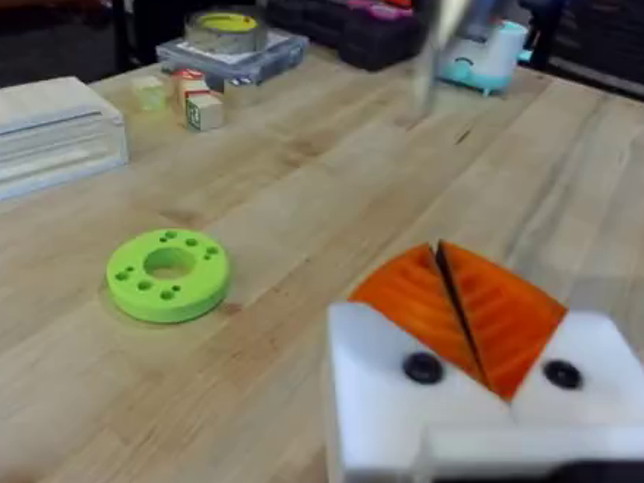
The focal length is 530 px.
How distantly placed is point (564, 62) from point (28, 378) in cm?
182.4

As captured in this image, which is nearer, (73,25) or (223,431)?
(223,431)

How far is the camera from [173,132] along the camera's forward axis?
1.947 feet

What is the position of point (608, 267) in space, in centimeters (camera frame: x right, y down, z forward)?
(25.7, 2.3, 48.7)

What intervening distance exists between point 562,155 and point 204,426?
544mm

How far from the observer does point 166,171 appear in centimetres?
52.9

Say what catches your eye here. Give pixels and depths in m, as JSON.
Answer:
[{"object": "tape roll", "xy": [227, 31], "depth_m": 0.696}, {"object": "white box", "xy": [5, 144], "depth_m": 0.467}]

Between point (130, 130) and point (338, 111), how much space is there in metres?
0.26

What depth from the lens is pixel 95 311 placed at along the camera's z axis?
0.37 metres

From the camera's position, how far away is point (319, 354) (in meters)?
0.37

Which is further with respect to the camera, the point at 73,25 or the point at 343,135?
the point at 73,25

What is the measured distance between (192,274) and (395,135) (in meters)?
0.36

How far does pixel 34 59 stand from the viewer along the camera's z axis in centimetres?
287.6

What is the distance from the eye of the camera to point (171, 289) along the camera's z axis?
37.4 cm

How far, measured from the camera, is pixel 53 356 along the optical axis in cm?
34.0

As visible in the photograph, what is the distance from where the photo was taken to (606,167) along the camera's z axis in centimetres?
64.6

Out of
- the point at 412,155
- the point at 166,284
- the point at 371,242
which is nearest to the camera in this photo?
the point at 166,284

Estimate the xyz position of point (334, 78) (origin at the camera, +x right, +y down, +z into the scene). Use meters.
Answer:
(0.018, -0.238, 0.775)
